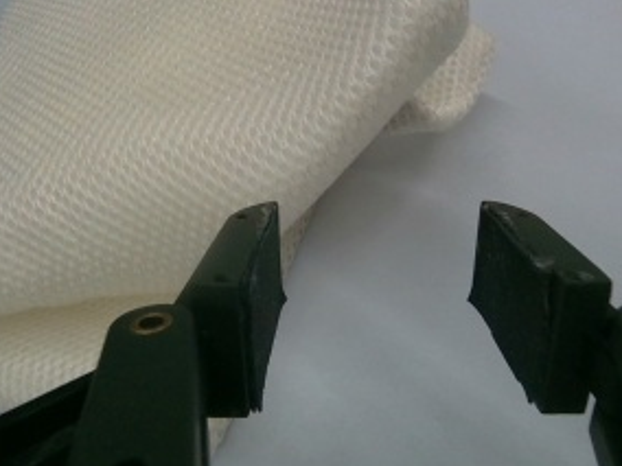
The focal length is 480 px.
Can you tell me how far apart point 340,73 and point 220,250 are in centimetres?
8.8

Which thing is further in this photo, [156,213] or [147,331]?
[156,213]

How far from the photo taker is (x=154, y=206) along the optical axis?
0.539 ft

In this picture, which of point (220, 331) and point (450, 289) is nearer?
point (220, 331)

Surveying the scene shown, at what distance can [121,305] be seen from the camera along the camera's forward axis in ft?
0.628

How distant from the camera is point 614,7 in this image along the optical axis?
0.227m

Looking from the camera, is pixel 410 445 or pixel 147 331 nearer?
pixel 147 331

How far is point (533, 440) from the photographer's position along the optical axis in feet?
0.486

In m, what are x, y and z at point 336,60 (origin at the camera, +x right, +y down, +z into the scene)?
(0.008, -0.057, 0.154)

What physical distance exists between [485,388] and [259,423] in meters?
0.081

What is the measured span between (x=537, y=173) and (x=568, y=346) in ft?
0.466

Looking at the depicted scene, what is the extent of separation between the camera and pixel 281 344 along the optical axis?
186 millimetres

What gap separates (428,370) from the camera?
16.7cm

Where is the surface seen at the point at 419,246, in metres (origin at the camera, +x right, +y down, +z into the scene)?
(0.044, 0.005, 0.192)

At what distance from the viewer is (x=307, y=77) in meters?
0.158

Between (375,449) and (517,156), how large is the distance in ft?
0.437

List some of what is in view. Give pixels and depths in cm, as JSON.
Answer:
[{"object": "cloth", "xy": [163, 138], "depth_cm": 16.7}]

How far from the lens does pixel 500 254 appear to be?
0.086 metres
